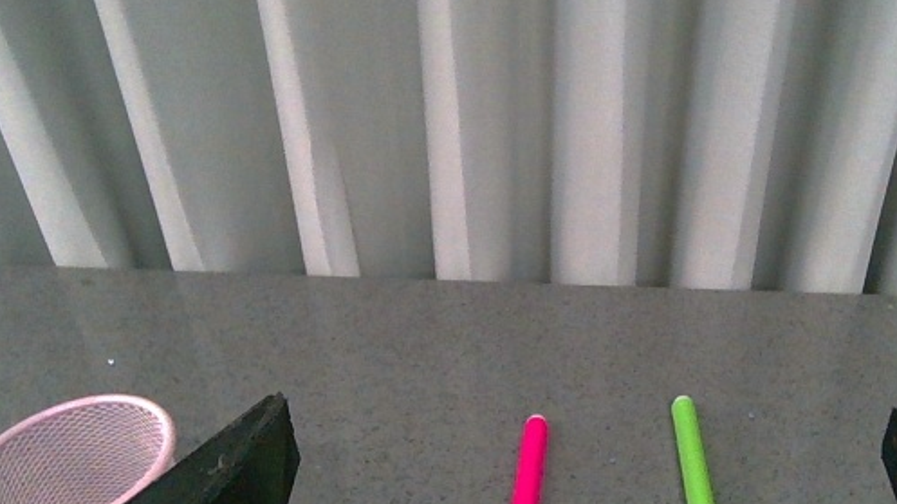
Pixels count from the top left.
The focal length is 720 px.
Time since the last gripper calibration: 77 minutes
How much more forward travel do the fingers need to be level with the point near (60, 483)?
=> 17.5cm.
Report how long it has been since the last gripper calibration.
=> 77 minutes
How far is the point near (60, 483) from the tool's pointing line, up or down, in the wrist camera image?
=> Down 20.6cm.
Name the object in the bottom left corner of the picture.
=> A pink mesh container
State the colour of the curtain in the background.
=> Light grey
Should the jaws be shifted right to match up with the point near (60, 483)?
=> No.
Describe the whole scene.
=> A speckled grey surface stands in front of a pale, pleated curtain. A bright pink stick and a green stick lie on it, with a pink mesh item at the lower left. Dark gripper parts show at the edges of the picture.
